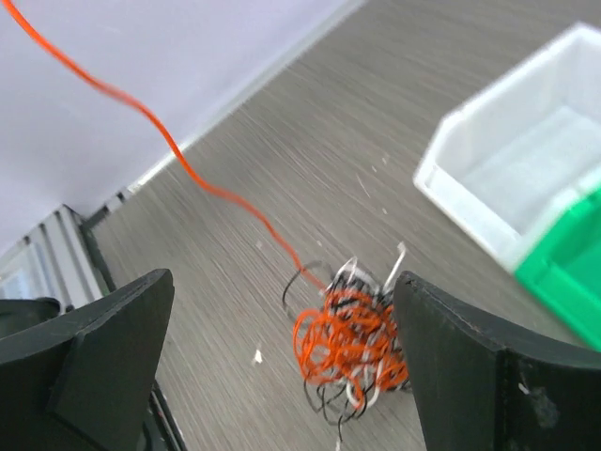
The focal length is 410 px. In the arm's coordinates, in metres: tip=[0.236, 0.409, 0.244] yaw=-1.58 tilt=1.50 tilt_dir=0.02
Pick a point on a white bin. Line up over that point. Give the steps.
White bin: pixel (581, 108)
Spot straight below the gripper: (384, 406)
Offset right in the image ~ 0.224 m
Offset up in the image ~ 0.238 m
Image right, in the arm's axes = (cos(yaw), sin(yaw)) = (cos(-1.58), sin(-1.58)) = (-0.009, -1.000)
Image up, in the arm's axes = (-sin(yaw), cos(yaw)) = (1.000, -0.009)
Move = offset right * image right + offset up * image up = 0.224 * (-0.009, -1.000) + 0.238 * (1.000, -0.009) = (0.236, -0.226) m
Target = tip + move = (0.236, 0.409) + (0.236, -0.226) = (0.472, 0.183) m
Distance to move = sqrt(0.236**2 + (-0.226)**2) = 0.327 m
Lined up before moving (within 0.02 m)? 0.327 >= 0.02, so no
